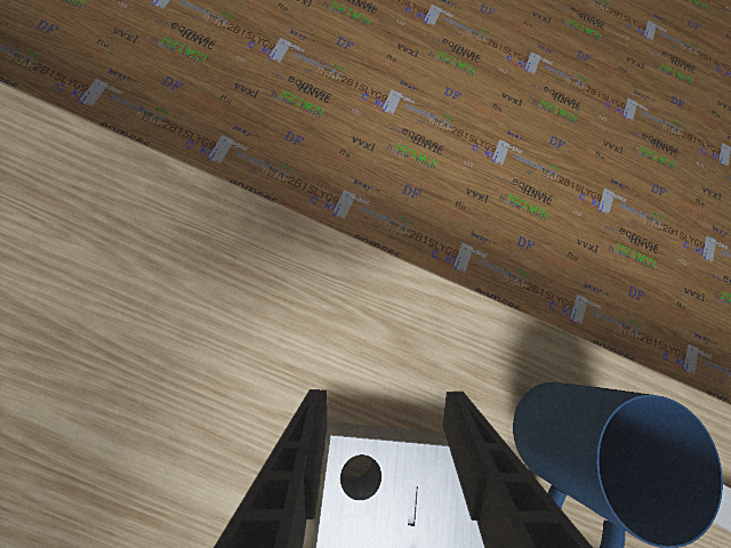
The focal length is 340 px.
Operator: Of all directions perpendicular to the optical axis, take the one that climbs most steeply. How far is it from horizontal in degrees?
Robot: 14°
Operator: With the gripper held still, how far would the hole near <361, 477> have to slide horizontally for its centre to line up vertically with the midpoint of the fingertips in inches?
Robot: 2.1 inches
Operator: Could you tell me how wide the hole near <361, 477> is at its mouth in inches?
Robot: 1.0 inches
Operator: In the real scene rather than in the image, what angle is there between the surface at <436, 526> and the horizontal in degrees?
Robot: 0°
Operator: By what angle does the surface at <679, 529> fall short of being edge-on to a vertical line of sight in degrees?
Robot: 0°
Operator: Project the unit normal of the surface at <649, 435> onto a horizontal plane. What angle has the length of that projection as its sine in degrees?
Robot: 89°
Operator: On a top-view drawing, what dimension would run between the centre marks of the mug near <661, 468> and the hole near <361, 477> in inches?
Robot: 6.1 inches
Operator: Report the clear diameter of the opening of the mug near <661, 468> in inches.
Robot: 2.8 inches
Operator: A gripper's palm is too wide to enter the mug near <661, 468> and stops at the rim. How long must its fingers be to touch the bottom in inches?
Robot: 3.0 inches
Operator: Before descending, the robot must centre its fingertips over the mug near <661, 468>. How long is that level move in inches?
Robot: 6.3 inches
